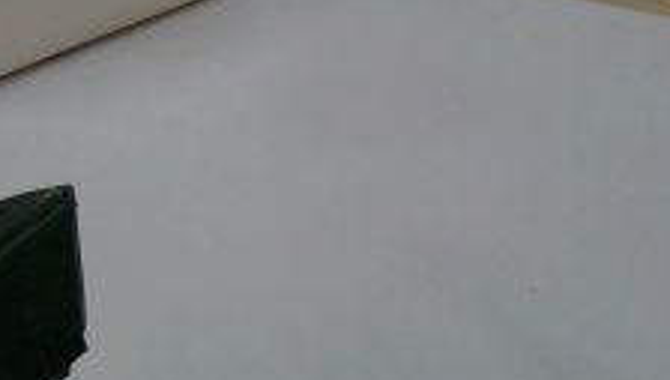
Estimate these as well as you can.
Measured from the camera, the spot at pixel (548, 333) is 8 inches away.
From the lens, the spot at pixel (527, 25) is about 15 inches away.
The range from the camera to the spot at pixel (225, 181) is 11 inches.
By my estimate, the spot at pixel (279, 19) is 16 inches from the camera.
Of the spot at pixel (222, 291) and the spot at pixel (177, 133), the lower depth value goes to the spot at pixel (222, 291).
